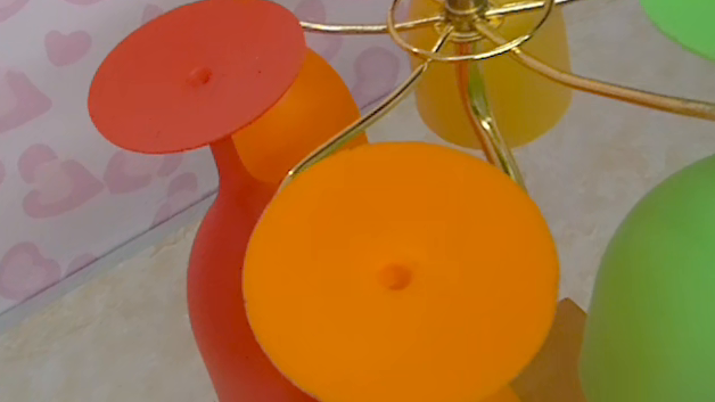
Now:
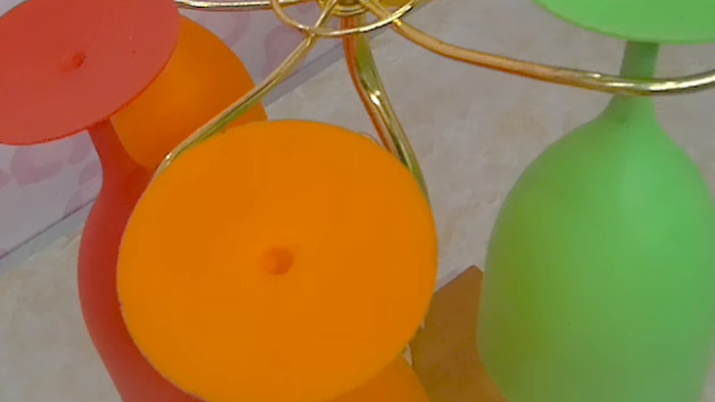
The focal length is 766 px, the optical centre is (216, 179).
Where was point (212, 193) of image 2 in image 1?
[337, 207]
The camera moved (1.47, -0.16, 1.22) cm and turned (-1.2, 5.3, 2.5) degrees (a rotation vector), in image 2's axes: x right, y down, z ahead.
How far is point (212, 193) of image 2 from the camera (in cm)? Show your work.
Same point in image 1: (337, 207)
Lens distortion: small
With the camera's turn undone = (337, 207) rotated by (1.2, -5.3, -2.5) degrees = (266, 187)
Parallax in x = 266 − 212 = 54 px
Pixels from centre = 266 − 216 = 50 px
Depth = (focal length × move right − pixels from centre × move ahead) / parallax = (766 × 1.47 − 50 × 1.22) / 54 = (1126.02 − 61) / 54 = 1065.02 / 54 = 19.7 cm
